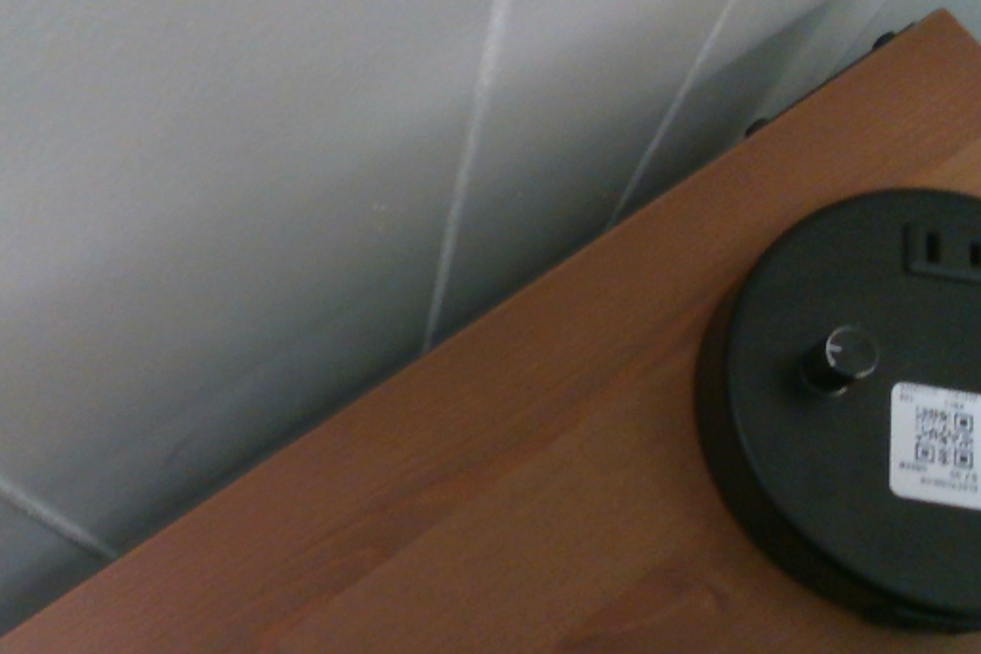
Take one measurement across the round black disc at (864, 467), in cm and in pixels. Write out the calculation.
Real size ~ 11.6 cm
Edge pixels: (864, 196), (864, 616)
Size in the image = 616 - 196 = 420 px
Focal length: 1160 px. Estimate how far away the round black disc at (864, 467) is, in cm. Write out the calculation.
Distance from the camera = focal length * real size / size in the image = 1160 * 11.6 / 420 = 32.0 cm
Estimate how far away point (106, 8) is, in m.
0.183
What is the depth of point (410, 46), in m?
0.254
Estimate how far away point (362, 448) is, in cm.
32.2
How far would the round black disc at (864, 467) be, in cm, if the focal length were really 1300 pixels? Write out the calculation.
Distance from the camera = focal length * real size / size in the image = 1300 * 11.6 / 420 = 35.9 cm
